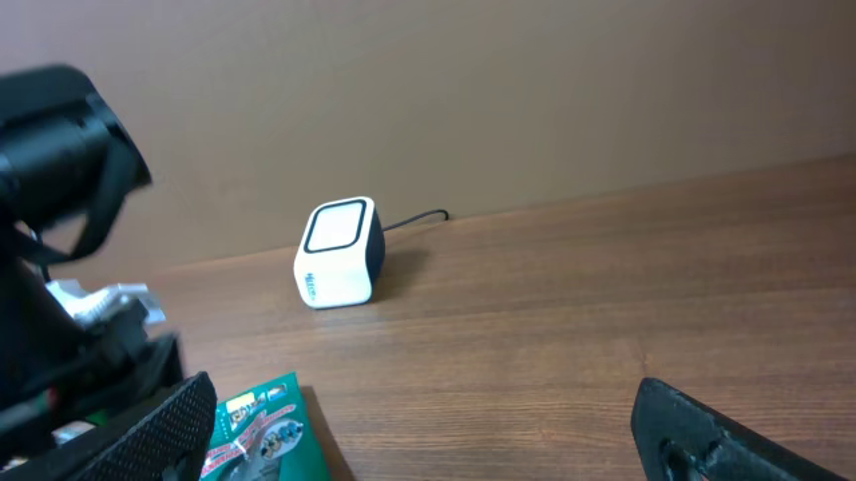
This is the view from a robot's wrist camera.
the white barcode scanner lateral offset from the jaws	left by 9.4cm
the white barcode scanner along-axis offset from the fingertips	37.0cm
